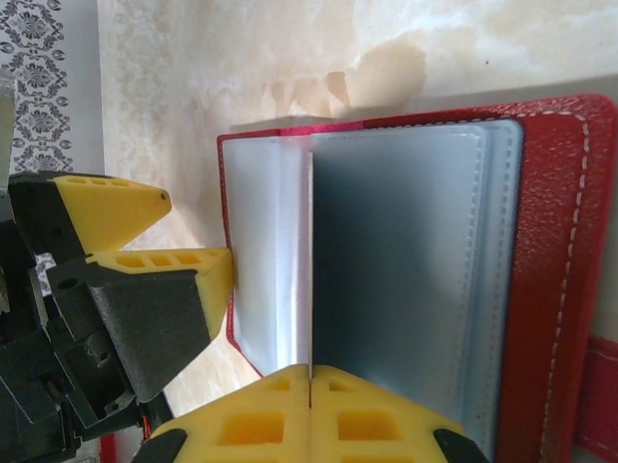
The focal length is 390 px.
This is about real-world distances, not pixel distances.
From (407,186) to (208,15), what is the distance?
16.3cm

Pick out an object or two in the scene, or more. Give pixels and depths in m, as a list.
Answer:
- card holder (548,243): 0.072 m

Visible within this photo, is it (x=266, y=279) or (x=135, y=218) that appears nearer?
(x=266, y=279)

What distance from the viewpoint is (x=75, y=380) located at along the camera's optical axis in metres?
0.144

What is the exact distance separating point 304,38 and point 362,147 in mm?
53

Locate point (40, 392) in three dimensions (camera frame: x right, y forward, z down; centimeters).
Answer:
(-10.3, 14.8, 6.2)

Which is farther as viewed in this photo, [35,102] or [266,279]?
[35,102]

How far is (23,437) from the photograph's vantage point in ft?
1.056

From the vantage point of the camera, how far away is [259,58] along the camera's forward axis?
0.529ft

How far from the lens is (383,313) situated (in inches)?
4.15

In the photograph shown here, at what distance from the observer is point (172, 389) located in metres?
0.334

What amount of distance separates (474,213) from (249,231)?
0.342 feet

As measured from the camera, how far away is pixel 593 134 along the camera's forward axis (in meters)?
0.065

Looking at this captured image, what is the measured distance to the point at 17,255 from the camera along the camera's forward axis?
0.166 m

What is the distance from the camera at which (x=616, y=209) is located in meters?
0.065

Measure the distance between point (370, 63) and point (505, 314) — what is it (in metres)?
0.074

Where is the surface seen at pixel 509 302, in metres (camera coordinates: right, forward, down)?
(0.040, 0.078, 0.014)

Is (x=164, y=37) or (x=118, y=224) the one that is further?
(x=164, y=37)
